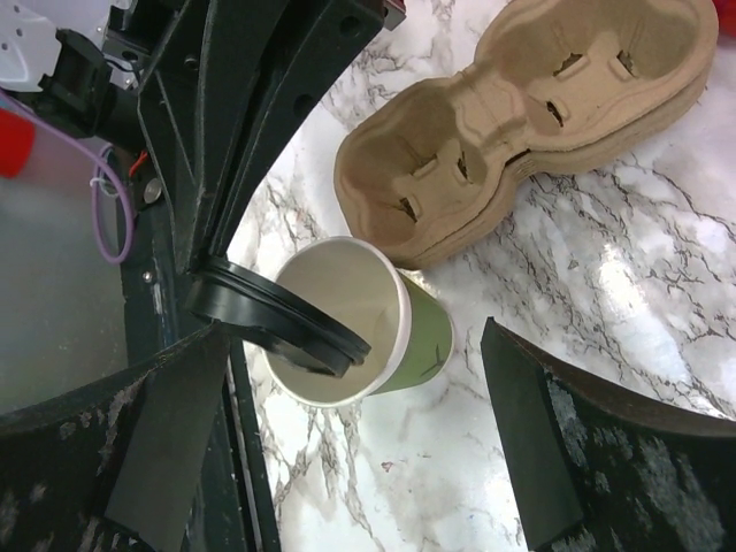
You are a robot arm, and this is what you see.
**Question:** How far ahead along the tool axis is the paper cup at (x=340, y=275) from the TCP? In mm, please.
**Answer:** About 80 mm, forward only.

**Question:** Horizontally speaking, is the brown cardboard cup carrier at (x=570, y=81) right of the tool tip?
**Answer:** yes

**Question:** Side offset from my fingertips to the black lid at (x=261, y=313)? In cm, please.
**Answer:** Approximately 3.4 cm left.

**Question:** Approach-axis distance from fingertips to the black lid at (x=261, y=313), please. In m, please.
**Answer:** Looks like 0.017 m.

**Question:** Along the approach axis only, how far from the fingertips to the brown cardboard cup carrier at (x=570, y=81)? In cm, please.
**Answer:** Around 18.9 cm to go.

